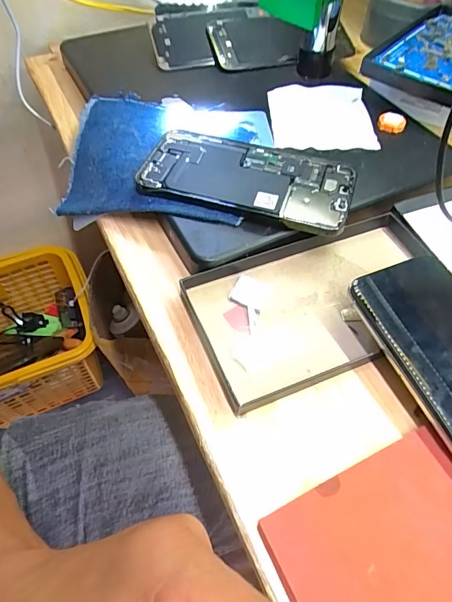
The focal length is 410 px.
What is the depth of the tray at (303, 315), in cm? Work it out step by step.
Opposite edges: (203, 344), (429, 251)
Actual size across the line of sight ≈ 16.6 cm
Apparent size = √((429 − 203)² + (344 − 251)²) = 244 px
Distance = focal length × actual size / apparent size = 410 × 16.6 / 244 = 27.9 cm
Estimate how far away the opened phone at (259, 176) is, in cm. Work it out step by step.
Opposite edges: (149, 154), (350, 205)
Actual size across the line of sight ≈ 15.9 cm
Apparent size = √((350 − 149)² + (205 − 154)²) = 207 px
Distance = focal length × actual size / apparent size = 410 × 15.9 / 207 = 31.5 cm
